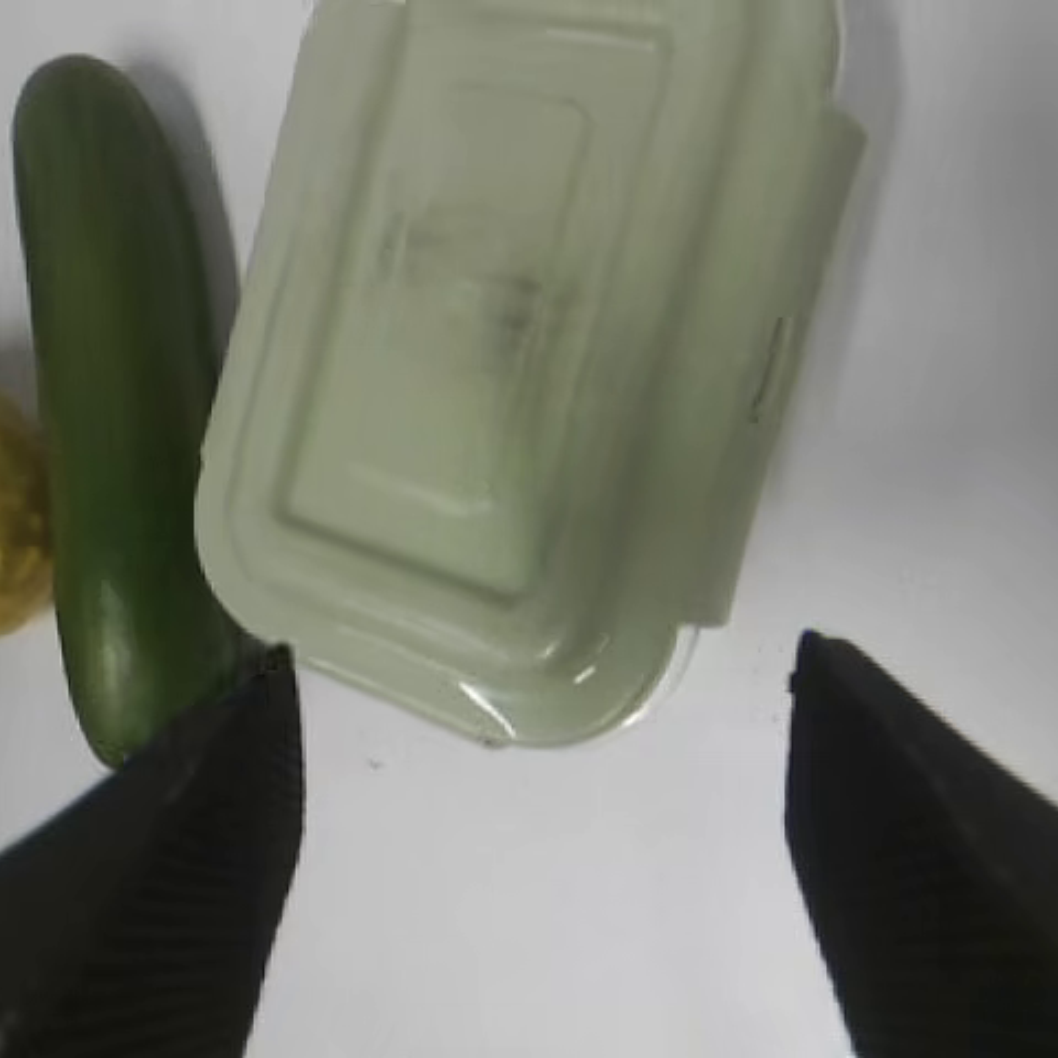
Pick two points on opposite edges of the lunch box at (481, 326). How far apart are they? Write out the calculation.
Real span: about 10.7 cm
Edges: (250, 269), (789, 403)
Apparent span = sqrt((789 - 250)^2 + (403 - 269)^2) = 555 px
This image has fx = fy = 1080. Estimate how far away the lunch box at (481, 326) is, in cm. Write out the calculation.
Distance from the camera = focal length * real span / apparent span = 1080 * 10.7 / 555 = 20.8 cm
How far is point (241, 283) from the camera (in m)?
0.29
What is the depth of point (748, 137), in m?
0.18
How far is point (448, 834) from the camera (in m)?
0.26
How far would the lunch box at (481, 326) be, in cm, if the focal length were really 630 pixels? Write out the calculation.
Distance from the camera = focal length * real span / apparent span = 630 * 10.7 / 555 = 12.1 cm
